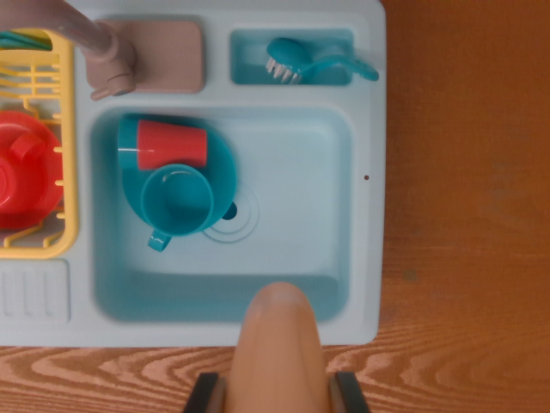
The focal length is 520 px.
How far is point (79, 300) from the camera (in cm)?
41.6
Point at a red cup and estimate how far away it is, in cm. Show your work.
Location: (165, 144)
Endpoints: (137, 144), (206, 144)
Size in the image = 206 - 137 = 69 px
True size: about 5.4 cm
Distance = focal length * true size / size in the image = 520 * 5.4 / 69 = 40.7 cm
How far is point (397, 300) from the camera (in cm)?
51.3
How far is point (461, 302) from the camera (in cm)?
51.5
